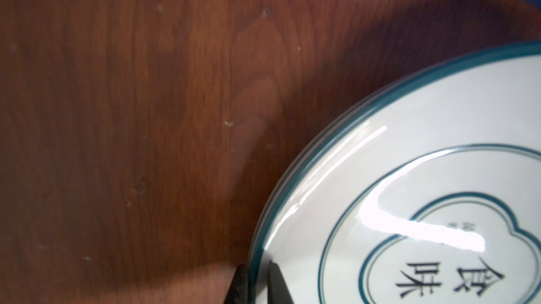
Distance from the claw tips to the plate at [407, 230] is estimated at 7 cm.
